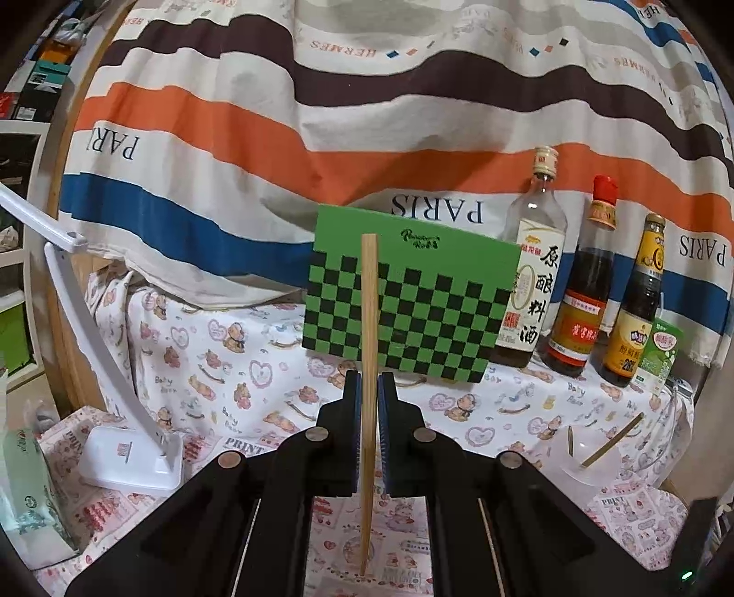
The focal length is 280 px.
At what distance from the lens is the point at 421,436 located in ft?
0.25

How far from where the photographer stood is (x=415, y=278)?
8.85 inches

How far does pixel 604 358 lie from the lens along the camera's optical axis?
294mm

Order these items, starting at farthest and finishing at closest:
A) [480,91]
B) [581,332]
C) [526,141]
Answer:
[526,141]
[581,332]
[480,91]

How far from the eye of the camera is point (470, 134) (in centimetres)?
26.8

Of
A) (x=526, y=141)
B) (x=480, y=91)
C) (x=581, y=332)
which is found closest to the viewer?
(x=480, y=91)

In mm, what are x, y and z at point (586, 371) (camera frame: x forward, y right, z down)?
(301, 314, 92)

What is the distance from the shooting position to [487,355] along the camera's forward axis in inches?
9.26

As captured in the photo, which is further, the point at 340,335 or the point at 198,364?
the point at 198,364

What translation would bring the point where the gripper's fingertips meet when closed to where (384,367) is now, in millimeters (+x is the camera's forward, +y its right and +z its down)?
(141, 19, 24)

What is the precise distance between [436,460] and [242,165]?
30.4 centimetres

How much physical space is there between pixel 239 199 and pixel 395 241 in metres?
0.18

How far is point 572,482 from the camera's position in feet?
0.59

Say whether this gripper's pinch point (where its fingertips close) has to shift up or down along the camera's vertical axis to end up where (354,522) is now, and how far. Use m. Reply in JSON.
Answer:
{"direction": "down", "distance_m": 0.174}

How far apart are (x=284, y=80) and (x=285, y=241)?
188 mm

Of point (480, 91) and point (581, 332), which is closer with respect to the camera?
point (480, 91)

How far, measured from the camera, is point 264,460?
71 millimetres

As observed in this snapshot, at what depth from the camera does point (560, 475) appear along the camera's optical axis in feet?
0.64

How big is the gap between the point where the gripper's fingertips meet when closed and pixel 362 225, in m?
0.13

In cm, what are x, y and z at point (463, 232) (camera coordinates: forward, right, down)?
(20.9, 7.8, -5.9)

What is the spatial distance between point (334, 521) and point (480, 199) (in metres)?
0.41

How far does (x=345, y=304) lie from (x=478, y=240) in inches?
4.83

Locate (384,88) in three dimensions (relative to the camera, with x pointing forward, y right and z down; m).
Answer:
(0.246, 0.022, -0.244)

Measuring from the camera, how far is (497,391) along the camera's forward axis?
26.7 centimetres

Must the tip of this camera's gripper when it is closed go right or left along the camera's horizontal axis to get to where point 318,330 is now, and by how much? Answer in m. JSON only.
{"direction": "left", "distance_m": 0.042}

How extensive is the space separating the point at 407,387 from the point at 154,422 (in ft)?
0.86

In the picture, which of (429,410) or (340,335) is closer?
(340,335)
